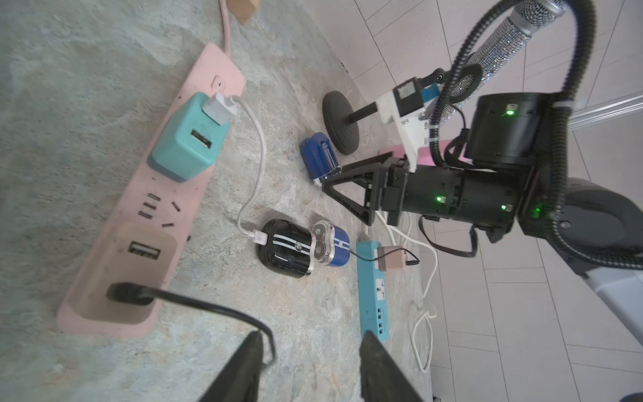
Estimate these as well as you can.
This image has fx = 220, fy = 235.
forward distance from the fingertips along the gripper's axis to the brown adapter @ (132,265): 3.1 cm.
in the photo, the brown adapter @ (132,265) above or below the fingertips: Above.
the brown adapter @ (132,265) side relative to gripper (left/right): Left.
